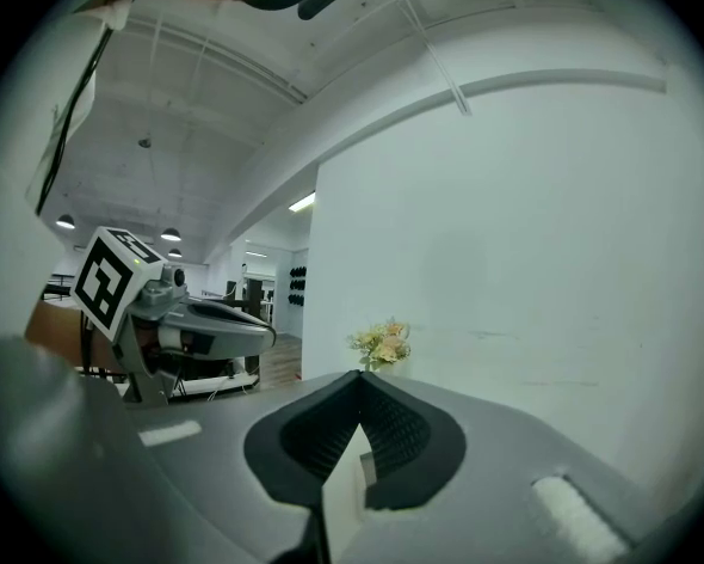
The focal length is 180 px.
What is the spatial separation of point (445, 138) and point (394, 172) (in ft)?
0.938

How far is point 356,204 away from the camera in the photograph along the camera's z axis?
3.016 feet

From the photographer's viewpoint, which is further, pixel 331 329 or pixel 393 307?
pixel 331 329

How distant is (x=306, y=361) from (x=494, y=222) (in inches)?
46.40

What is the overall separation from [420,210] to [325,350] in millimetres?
837

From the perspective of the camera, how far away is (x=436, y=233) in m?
0.627

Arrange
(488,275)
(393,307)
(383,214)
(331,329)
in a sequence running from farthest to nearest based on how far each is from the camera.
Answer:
1. (331,329)
2. (383,214)
3. (393,307)
4. (488,275)

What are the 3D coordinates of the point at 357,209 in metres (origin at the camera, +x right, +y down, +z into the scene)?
(0.026, -0.380, 0.911)

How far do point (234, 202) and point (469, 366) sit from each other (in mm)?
4106

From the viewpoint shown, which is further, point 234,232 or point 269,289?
point 269,289

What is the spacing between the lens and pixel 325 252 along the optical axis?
1.040m

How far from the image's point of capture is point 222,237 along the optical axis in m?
3.364

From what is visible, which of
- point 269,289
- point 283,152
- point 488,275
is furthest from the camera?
point 269,289

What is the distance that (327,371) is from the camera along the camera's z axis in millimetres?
922

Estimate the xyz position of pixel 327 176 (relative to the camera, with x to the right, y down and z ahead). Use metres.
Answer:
(-0.172, -0.724, 1.136)

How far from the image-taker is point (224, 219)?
3445 millimetres

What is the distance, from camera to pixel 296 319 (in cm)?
476.1

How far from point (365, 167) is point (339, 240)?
439 mm

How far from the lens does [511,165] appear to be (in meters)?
0.445

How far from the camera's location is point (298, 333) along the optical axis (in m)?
4.655

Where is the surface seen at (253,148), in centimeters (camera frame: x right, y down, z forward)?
(-181.8, -242.9, 266.1)

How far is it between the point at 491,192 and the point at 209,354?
0.805 meters

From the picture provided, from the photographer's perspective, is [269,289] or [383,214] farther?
[269,289]
